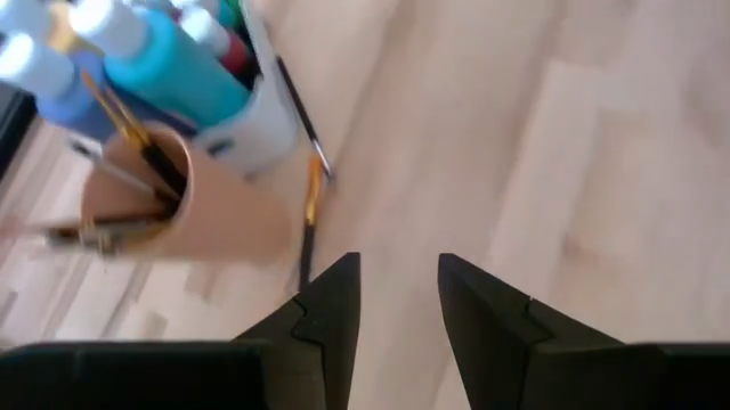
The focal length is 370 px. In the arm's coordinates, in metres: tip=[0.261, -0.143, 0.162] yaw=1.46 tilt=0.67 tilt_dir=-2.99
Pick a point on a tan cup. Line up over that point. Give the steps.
Tan cup: pixel (229, 223)
Going straight down, the gripper lands at: (430, 300)
Offset right in the image ≈ -0.116 m
Offset up in the image ≈ 0.043 m
Image right, in the arm's axes = (cos(yaw), sin(yaw)) = (cos(1.46), sin(1.46)) = (0.111, 0.994)
Image up, in the arm's axes = (-sin(yaw), cos(yaw)) = (-0.994, 0.111)
Move = offset right × image right + offset up × image up = -0.116 × (0.111, 0.994) + 0.043 × (-0.994, 0.111) = (-0.056, -0.111) m
New position = tip + move = (0.261, -0.143) + (-0.056, -0.111) = (0.205, -0.254) m
Distance to move = √((-0.056)² + (-0.111)²) = 0.124 m
Lined up already (within 0.02 m)? 0.124 ≥ 0.02, so no
